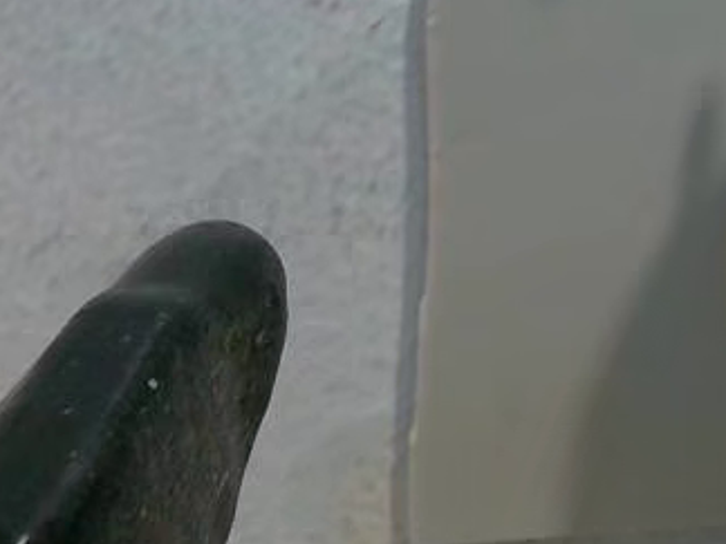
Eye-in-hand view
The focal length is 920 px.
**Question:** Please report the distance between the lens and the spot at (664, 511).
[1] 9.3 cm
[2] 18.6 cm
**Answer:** 2

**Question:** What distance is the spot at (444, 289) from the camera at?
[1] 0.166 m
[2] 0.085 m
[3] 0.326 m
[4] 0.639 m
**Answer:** 1

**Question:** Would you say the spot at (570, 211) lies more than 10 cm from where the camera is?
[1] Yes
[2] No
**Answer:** 1

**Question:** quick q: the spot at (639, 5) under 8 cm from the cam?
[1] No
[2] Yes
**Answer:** 1

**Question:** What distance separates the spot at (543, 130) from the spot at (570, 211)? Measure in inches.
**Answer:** 0.6 in.

